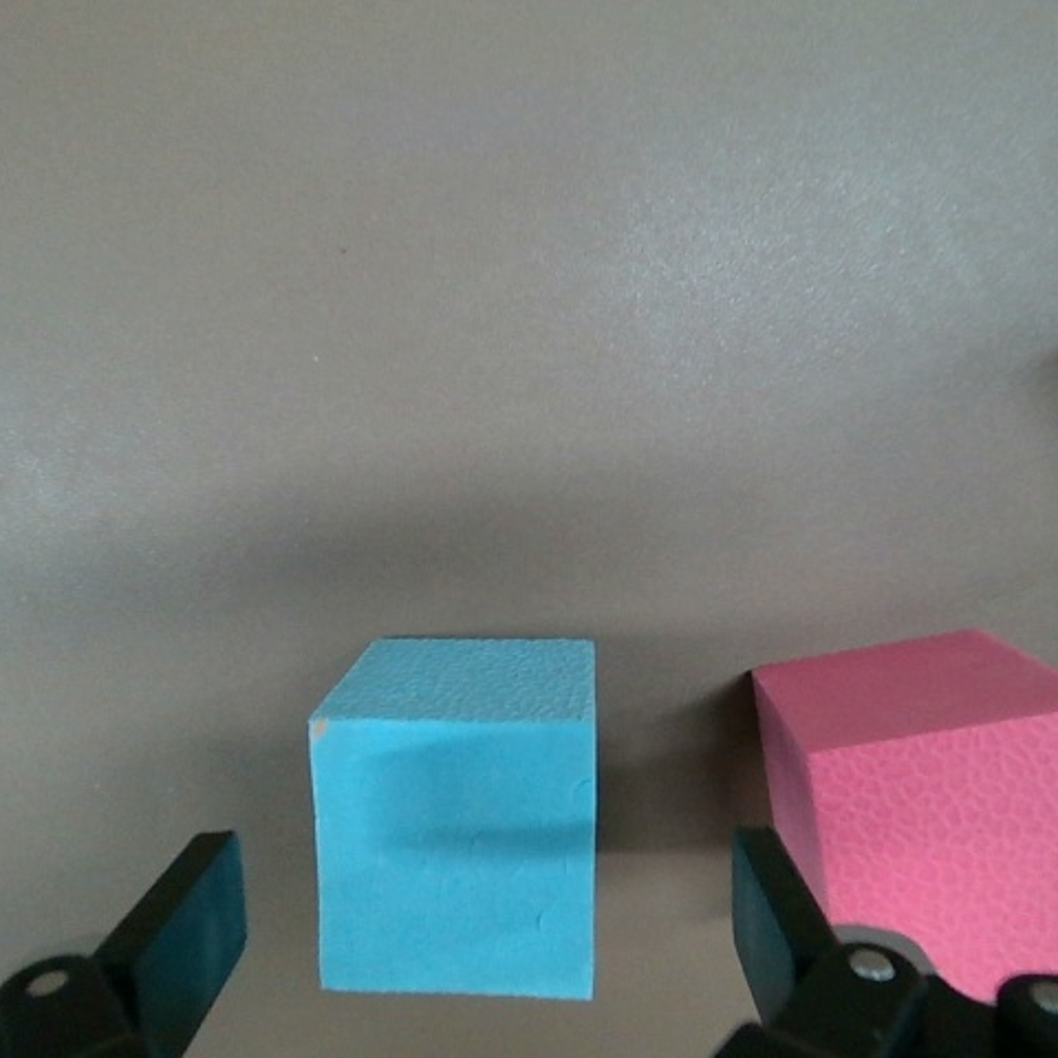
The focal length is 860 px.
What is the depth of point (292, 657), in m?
0.230
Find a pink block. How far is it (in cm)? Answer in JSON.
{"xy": [944, 772], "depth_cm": 16.5}
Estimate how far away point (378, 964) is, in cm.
17.7
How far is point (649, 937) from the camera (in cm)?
23.6
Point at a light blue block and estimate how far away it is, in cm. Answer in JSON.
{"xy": [448, 743], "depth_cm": 17.1}
